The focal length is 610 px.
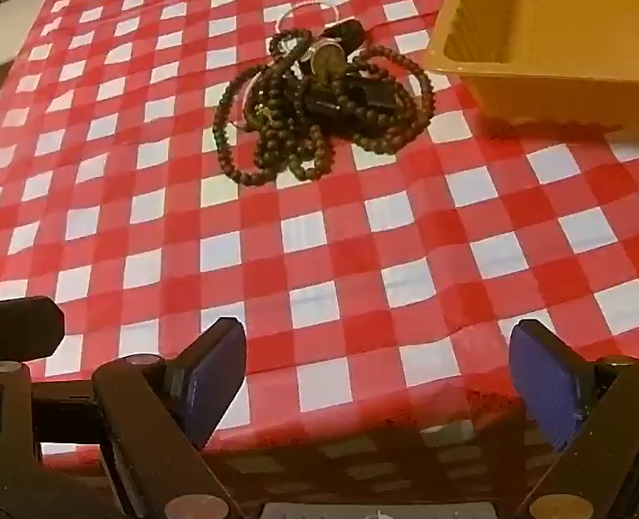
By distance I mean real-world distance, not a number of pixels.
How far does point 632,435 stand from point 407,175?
325mm

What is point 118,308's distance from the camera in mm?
377

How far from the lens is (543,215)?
33.7 centimetres

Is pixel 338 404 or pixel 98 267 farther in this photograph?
pixel 98 267

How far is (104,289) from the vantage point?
1.278 feet

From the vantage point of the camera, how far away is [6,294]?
0.411 metres

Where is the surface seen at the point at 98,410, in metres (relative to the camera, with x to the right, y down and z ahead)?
(-0.032, 0.022, 0.083)

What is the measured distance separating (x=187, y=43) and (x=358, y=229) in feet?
0.995

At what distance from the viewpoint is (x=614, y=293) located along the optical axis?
0.293 m

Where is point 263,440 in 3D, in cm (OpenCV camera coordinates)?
(-2.9, 9.1, 30.2)

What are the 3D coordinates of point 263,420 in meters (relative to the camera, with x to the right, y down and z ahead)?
(-0.029, 0.081, 0.305)

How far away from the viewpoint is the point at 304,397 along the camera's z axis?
0.307 meters

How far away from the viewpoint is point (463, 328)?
0.307 metres

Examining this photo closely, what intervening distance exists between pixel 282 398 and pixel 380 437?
0.173 ft

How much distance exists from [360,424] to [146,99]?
1.157 feet

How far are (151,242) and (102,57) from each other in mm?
274

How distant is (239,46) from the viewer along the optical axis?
1.753 feet

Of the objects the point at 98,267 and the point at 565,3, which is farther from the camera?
the point at 565,3

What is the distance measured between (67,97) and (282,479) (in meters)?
0.411

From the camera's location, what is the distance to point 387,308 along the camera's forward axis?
32.7 centimetres

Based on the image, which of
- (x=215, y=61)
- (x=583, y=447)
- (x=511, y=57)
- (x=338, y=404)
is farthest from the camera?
(x=215, y=61)

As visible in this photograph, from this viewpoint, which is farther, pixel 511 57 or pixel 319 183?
pixel 511 57

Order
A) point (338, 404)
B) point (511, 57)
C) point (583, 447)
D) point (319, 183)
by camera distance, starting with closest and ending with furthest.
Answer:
point (583, 447) → point (338, 404) → point (319, 183) → point (511, 57)
